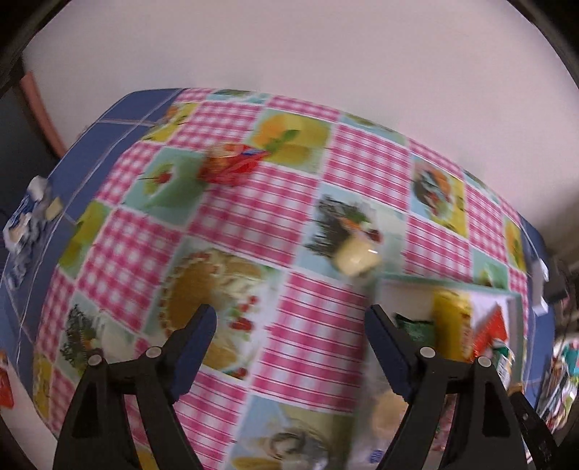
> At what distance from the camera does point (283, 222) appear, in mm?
244 millimetres
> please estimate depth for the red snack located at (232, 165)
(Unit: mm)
213 millimetres
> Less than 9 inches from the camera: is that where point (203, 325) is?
Yep
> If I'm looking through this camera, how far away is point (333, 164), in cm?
28.4 centimetres
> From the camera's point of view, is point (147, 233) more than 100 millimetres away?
Yep
